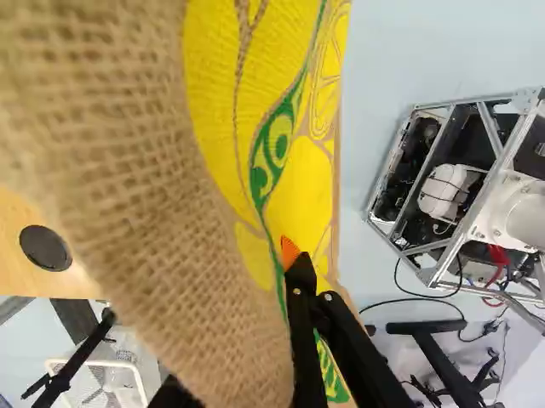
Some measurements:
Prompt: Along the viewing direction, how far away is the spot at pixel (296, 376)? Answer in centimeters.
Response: From where the picture was taken, the spot at pixel (296, 376) is about 8.4 cm away.

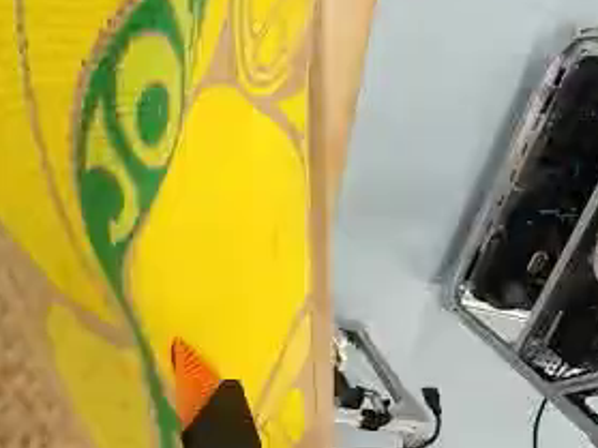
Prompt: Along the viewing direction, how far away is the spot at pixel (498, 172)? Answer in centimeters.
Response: From where the picture was taken, the spot at pixel (498, 172) is about 118.6 cm away.

